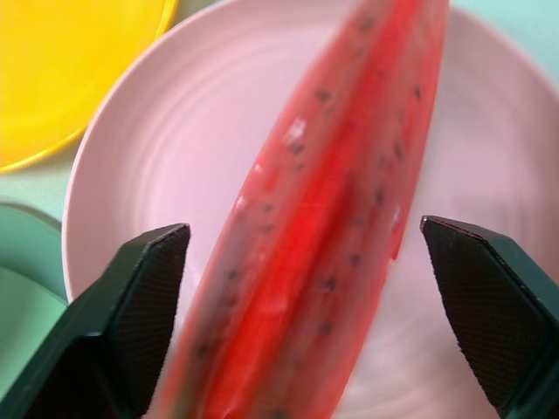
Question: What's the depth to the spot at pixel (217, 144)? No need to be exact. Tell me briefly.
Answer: 170 mm, roughly.

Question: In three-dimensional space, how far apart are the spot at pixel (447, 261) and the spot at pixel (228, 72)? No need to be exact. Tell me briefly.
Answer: Roughly 134 mm.

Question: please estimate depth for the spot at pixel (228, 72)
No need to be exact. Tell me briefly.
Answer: Maybe 172 mm.

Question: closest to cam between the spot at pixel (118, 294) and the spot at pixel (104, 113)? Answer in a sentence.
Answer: The spot at pixel (118, 294) sits closer.

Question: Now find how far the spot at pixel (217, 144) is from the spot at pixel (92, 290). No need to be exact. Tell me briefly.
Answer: 115 mm or so.

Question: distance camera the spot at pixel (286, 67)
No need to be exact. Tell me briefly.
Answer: Somewhere near 167 mm.

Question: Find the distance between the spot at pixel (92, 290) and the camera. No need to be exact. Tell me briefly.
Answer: 66 mm.

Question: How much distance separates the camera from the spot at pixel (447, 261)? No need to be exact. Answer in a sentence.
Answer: I'd say 90 mm.

